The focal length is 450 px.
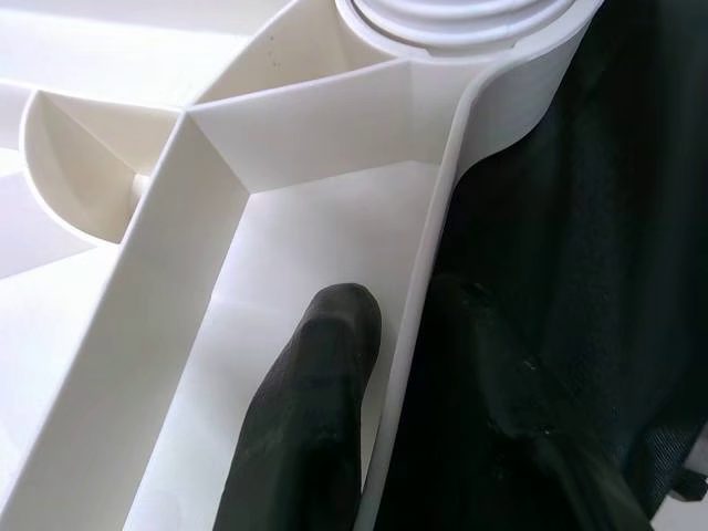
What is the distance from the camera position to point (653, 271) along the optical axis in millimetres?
95

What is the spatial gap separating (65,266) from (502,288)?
0.13 meters

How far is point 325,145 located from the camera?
0.11 metres

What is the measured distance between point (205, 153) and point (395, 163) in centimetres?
4.9

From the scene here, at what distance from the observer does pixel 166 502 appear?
101 millimetres

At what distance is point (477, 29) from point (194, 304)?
0.09 meters

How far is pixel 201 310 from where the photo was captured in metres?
0.12

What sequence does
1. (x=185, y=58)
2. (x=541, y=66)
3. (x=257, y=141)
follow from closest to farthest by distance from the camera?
(x=541, y=66), (x=257, y=141), (x=185, y=58)

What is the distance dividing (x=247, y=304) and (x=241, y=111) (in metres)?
0.05

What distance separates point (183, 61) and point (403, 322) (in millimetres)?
139

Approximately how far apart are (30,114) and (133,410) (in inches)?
3.32

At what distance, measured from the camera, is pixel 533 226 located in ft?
0.35

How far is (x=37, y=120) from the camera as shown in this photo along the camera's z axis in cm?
12.1

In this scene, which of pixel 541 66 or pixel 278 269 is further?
pixel 278 269

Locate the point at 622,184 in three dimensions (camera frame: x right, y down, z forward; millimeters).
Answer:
(62, -19, 104)

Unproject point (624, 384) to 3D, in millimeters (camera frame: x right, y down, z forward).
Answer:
(53, 24, 89)

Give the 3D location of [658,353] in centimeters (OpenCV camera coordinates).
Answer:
(6.0, 1.8, 9.0)

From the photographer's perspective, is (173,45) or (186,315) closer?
(186,315)

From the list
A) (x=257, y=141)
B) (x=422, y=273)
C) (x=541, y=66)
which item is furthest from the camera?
(x=257, y=141)

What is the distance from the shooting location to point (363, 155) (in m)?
0.12

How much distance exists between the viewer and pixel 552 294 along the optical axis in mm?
99

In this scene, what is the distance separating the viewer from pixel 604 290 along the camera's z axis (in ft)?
0.32
